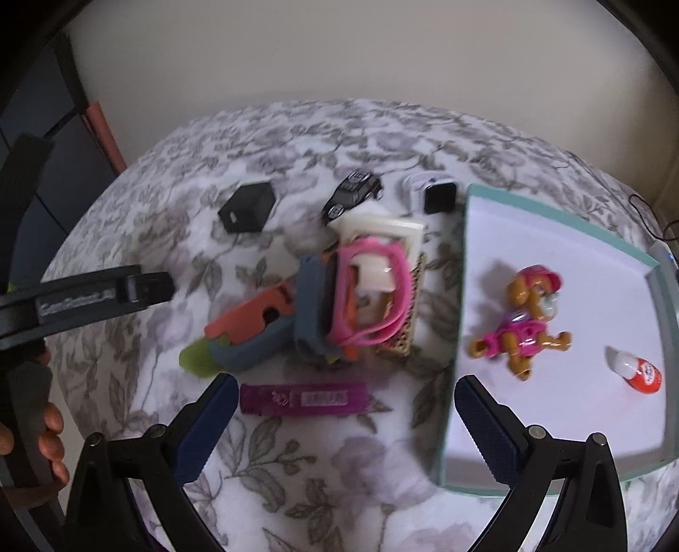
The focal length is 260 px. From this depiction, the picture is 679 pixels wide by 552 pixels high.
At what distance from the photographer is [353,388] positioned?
5.70 inches

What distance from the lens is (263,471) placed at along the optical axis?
13.0cm

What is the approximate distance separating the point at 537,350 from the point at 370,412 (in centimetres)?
11.0

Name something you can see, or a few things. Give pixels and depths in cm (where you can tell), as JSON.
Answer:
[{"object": "pink toy pup", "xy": [522, 319], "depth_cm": 13.0}, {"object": "toy car", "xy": [352, 193], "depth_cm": 21.1}, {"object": "small red-and-white egg", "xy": [637, 369]}, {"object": "floral-covered worktop", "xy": [296, 458], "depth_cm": 13.4}, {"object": "teal-rimmed tray", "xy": [556, 208]}, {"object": "black cube", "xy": [248, 208], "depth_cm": 21.0}]

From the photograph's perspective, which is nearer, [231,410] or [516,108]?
[231,410]

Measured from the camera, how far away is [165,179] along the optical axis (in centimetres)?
35.0

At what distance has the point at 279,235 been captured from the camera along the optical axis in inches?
8.95

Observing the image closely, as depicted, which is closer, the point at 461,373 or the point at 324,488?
the point at 324,488

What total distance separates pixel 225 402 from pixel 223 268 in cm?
15.2

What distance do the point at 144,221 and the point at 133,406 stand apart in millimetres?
269

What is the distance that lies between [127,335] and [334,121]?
41.7 cm

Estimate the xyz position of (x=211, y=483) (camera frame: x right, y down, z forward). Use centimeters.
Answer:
(-8.8, 12.2, 12.5)

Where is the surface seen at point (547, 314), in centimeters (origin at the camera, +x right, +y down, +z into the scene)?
(12.7, 0.9, 12.8)

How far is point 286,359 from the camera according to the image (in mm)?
168

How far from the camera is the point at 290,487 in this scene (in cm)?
12.4

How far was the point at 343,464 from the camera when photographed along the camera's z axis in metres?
0.130

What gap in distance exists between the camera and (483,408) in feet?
0.258

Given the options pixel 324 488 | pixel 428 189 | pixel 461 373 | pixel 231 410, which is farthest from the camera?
pixel 428 189
